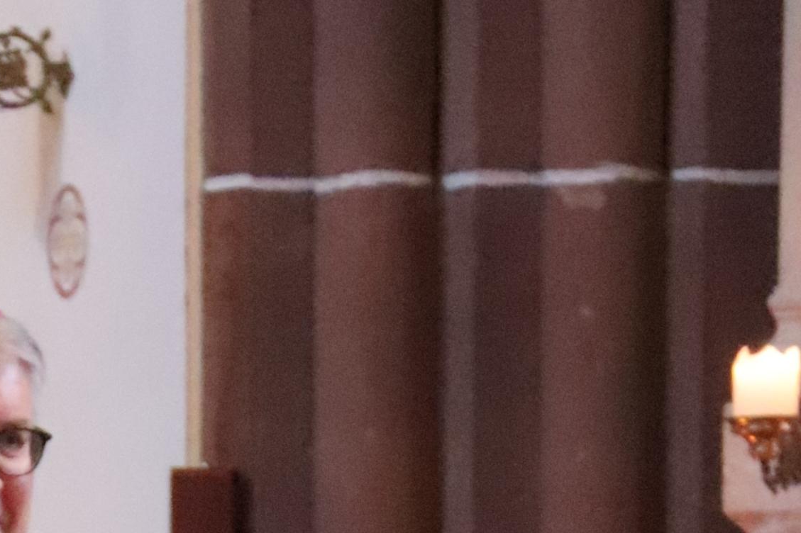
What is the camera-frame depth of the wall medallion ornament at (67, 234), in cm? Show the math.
Opposite edges: (67, 184), (67, 298)
Real size across the line of sight ≈ 19.8 cm
Size in the image = 298 − 184 = 114 px
Focal length ≈ 5650 px
Distance from the camera = focal length × real size ÷ size in the image = 5650 × 19.8 ÷ 114 = 981.3 cm
